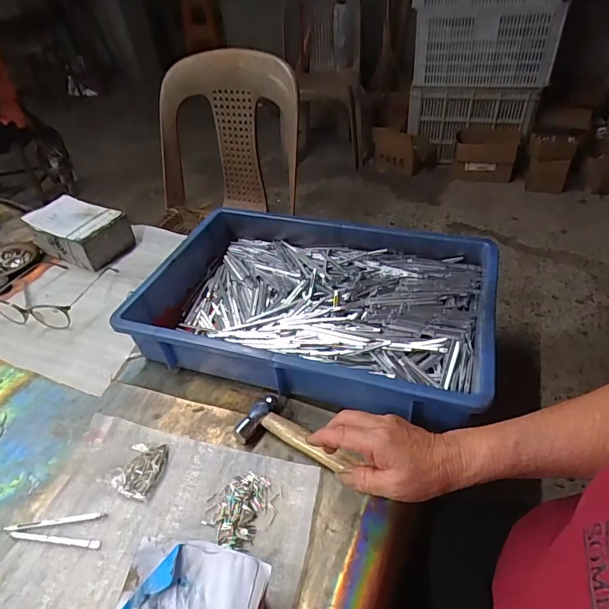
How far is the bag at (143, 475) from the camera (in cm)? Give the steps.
Edge pixels: (164, 444), (128, 498)
Physical size ≈ 6.7 cm
Size in pixels = √((164 − 128)² + (498 − 444)²) = 65 px
Focal length ≈ 430 px
Distance = focal length × physical size ÷ size in pixels = 430 × 6.7 ÷ 65 = 44.3 cm
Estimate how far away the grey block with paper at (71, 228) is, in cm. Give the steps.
Edge pixels: (22, 216), (130, 248)
Physical size ≈ 20.0 cm
Size in pixels = √((130 − 22)² + (248 − 216)²) = 113 px
Distance = focal length × physical size ÷ size in pixels = 430 × 20.0 ÷ 113 = 76.1 cm
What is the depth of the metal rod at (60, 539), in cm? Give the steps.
Edge pixels: (9, 536), (100, 545)
Physical size ≈ 8.4 cm
Size in pixels = √((100 − 9)² + (545 − 536)²) = 91 px
Distance = focal length × physical size ÷ size in pixels = 430 × 8.4 ÷ 91 = 39.7 cm
